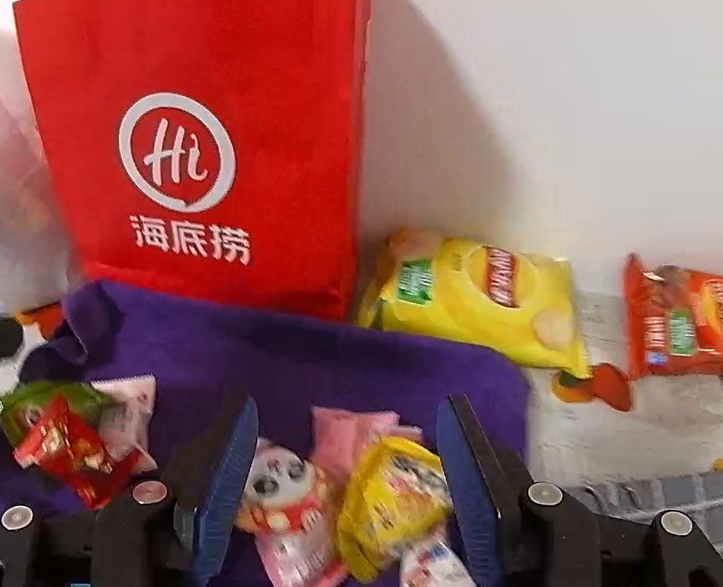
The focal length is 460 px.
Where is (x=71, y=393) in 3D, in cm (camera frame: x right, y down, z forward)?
(-18.0, 6.3, 24.2)

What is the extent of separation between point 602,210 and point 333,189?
26.3 centimetres

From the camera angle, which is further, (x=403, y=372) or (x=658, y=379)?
(x=658, y=379)

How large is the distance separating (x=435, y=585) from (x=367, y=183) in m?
0.31

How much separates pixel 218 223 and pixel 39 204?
0.591 feet

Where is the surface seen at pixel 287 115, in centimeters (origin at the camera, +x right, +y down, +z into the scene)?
(-3.9, -9.6, 23.4)

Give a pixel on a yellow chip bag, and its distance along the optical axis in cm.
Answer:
(481, 302), 34.7 cm

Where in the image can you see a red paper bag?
(204, 138)

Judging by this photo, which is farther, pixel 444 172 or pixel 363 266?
pixel 363 266

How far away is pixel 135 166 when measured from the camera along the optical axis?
269mm

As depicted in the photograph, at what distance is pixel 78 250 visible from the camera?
327mm

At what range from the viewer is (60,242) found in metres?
0.34

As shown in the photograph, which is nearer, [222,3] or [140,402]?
[222,3]

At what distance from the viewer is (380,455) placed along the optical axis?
0.763 ft

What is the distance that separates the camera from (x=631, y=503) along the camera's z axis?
25.5cm

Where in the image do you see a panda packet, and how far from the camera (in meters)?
(287, 486), 0.214 meters

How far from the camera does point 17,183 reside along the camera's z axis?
293mm

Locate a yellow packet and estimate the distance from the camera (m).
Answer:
(391, 497), 0.206 m

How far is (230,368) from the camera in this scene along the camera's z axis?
1.066ft

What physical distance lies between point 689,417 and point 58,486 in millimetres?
492

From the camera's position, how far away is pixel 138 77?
8.82 inches
